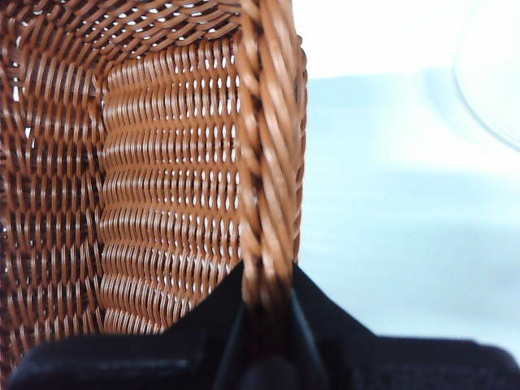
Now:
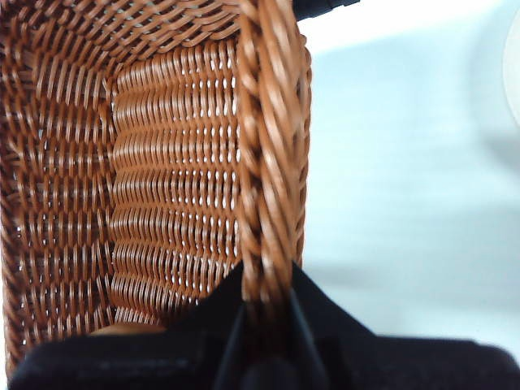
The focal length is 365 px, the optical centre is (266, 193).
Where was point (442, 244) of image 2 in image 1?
[389, 178]
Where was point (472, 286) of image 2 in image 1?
[408, 208]
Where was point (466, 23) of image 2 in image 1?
[430, 12]
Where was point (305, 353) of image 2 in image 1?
on the gripper
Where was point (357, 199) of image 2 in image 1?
[326, 140]
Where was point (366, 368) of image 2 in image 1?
on the gripper
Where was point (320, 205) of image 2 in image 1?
hidden
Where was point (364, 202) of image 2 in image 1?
[332, 143]
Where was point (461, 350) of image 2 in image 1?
on the gripper
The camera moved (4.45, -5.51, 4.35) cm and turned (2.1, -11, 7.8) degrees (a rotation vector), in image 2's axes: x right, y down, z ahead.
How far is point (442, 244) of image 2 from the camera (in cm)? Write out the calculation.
Match in image 1: (389, 178)
Lens distortion: small
Corrected for the turn = (389, 178) rotated by (-2.1, 11, -7.8) degrees = (470, 168)
Shift in y = 168 - 244 = -76 px
Pixels from centre = 168 - 193 = -25 px
Depth = (focal length × move down - pixels from centre × move ahead) / shift = (365 × (-5.51) - (-25) × 4.35) / (-76) = (-2011.15 - (-108.75)) / (-76) = -1902.4 / (-76) = 25.0 cm
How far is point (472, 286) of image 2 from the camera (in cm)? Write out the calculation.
Match in image 1: (408, 208)
Lens distortion: small
Corrected for the turn = (408, 208) rotated by (-2.1, 11, -7.8) degrees = (498, 197)
Shift in y = 197 - 286 = -89 px
Pixels from centre = 197 - 193 = 4 px
Depth = (focal length × move down - pixels from centre × move ahead) / shift = (365 × (-5.51) - 4 × 4.35) / (-89) = (-2011.15 - 17.4) / (-89) = -2028.55 / (-89) = 22.8 cm
